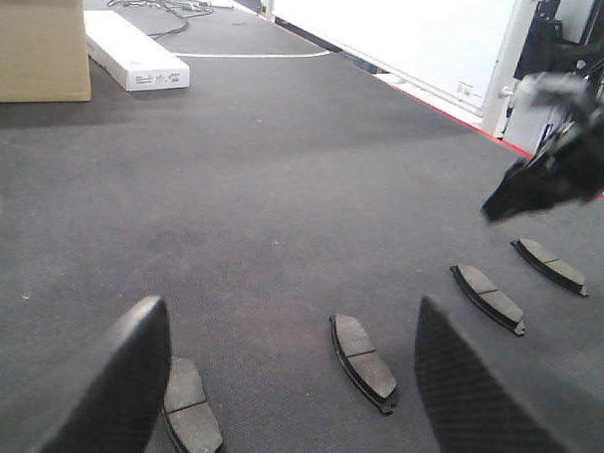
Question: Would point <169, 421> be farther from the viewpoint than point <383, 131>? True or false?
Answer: False

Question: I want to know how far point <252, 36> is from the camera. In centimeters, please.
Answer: 161.6 cm.

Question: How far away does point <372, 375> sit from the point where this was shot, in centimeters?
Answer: Roughly 45.0 cm.

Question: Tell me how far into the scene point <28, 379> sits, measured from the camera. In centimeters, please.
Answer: Its depth is about 40.9 cm.

